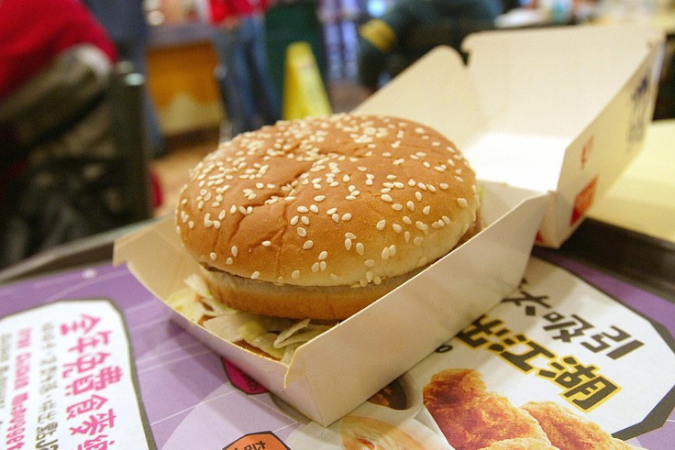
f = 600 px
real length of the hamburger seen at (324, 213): 105 mm.
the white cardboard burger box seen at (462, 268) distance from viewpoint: 203 mm.
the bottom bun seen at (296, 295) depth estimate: 208 mm.
